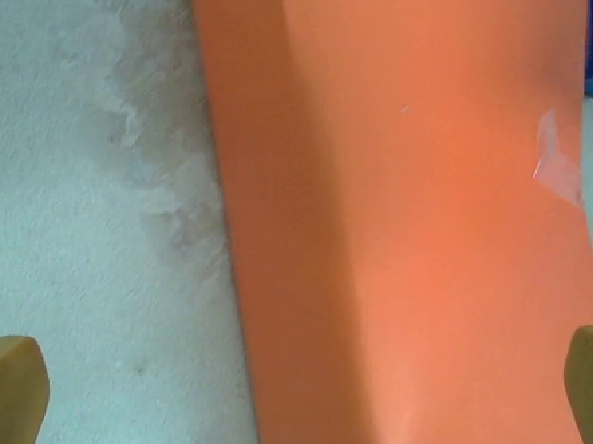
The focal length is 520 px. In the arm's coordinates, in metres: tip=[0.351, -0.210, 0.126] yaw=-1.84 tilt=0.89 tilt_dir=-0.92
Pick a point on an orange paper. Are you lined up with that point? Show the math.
Orange paper: at (395, 27)
Spot straight below the gripper: (113, 315)
Error right in the image ≈ 0.058 m
Error up in the image ≈ 0.093 m
Image right, in the arm's axes = (cos(yaw), sin(yaw)) = (cos(-1.84), sin(-1.84)) = (-0.266, -0.964)
Image up, in the arm's axes = (-sin(yaw), cos(yaw)) = (0.964, -0.266)
Move = error right · image right + error up · image up = 0.058 · (-0.266, -0.964) + 0.093 · (0.964, -0.266) = (0.074, -0.081) m
Target = tip + move = (0.351, -0.210) + (0.074, -0.081) = (0.425, -0.291) m
Distance to move = √(0.074² + (-0.081)²) = 0.110 m
Lined up (within 0.02 m)? 0.110 ≥ 0.02, so no
